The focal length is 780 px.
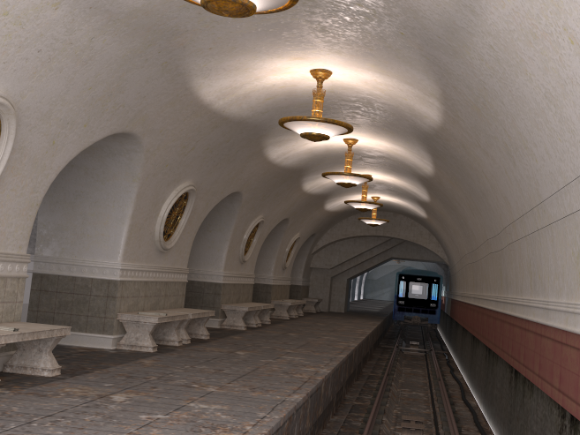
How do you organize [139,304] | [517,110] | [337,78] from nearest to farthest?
[517,110], [337,78], [139,304]

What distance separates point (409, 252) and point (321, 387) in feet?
72.6

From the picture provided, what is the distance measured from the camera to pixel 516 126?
7341mm

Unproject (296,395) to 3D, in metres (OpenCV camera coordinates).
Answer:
(0.07, 1.87, 8.24)

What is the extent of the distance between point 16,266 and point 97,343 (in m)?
3.10

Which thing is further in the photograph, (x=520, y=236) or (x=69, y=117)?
(x=520, y=236)

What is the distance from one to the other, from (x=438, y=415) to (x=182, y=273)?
5.31 m

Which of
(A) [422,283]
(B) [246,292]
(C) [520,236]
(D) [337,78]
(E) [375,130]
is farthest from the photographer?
(A) [422,283]

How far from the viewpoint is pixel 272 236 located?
2297 centimetres

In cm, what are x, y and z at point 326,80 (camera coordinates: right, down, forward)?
(51, -192, 1095)

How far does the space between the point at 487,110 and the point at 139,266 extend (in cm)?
625

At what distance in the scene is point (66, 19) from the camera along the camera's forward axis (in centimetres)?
708

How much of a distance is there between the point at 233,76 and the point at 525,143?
431 centimetres

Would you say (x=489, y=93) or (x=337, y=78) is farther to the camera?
(x=337, y=78)

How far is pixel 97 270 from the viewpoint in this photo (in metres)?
11.4

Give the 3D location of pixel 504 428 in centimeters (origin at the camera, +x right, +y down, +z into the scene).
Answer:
(320, 315, 1149)

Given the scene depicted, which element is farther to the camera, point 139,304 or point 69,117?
point 139,304

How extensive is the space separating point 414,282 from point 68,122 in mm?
28641

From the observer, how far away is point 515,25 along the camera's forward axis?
5547 millimetres

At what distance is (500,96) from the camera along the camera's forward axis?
23.7ft

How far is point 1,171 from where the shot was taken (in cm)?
765

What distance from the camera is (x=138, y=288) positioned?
39.9ft

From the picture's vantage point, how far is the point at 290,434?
7445 millimetres
